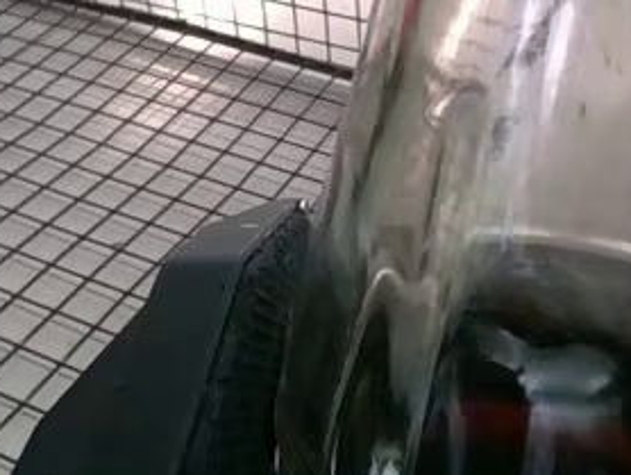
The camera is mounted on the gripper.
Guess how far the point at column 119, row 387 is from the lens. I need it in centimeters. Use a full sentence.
The distance from the camera to the point at column 119, row 387 is 6.8 cm.

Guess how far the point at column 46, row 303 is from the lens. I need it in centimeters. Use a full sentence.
The distance from the camera to the point at column 46, row 303 is 24.8 cm.

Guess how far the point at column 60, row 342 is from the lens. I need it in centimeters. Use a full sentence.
The distance from the camera to the point at column 60, row 342 is 23.8 cm.

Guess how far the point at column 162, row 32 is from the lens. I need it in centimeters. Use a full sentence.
The distance from the camera to the point at column 162, row 32 is 35.4 cm.

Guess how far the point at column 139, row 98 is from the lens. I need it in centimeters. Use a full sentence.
The distance from the camera to the point at column 139, row 98 is 32.1 cm.

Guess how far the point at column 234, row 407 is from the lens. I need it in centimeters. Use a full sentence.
The distance from the camera to the point at column 234, row 407 is 7.0 cm.

